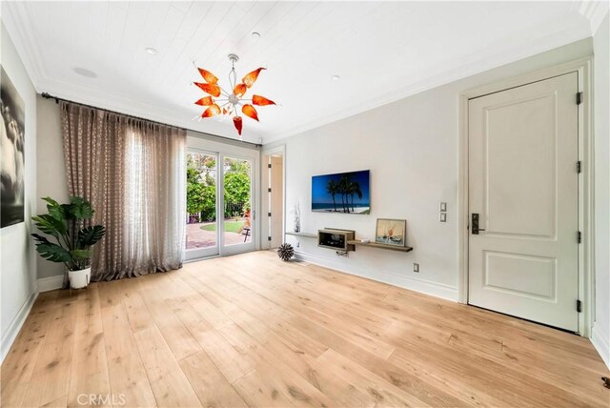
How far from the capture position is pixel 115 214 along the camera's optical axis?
3508mm

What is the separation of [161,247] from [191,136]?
2.15 metres

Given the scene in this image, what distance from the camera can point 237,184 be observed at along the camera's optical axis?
17.2 ft

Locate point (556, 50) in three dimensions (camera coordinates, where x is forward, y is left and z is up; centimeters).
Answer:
(218, -242, 148)

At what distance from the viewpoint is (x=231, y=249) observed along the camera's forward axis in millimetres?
5121

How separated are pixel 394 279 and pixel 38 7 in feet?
15.4

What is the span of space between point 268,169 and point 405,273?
12.9 feet

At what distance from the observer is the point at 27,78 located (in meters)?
2.62

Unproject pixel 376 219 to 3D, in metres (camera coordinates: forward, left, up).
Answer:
(3.51, -1.10, -0.24)

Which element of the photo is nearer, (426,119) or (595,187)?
(595,187)

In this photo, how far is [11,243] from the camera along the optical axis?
210cm

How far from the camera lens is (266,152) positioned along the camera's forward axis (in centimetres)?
554

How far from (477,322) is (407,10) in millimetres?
3016

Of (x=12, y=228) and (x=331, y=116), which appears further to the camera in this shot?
(x=331, y=116)

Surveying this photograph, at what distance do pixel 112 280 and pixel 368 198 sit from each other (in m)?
4.12

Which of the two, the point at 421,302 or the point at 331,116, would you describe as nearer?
the point at 421,302

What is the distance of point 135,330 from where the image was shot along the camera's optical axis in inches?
83.9

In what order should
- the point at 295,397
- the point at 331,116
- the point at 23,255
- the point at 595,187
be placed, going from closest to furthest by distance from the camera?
the point at 295,397 → the point at 595,187 → the point at 23,255 → the point at 331,116

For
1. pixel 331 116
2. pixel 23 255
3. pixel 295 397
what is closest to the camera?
pixel 295 397

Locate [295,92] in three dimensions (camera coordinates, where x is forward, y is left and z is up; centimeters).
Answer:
(343, 14, 168)

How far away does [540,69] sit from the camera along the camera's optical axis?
2250 millimetres

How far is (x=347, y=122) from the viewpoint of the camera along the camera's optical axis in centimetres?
386

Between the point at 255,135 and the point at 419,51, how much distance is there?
379 centimetres
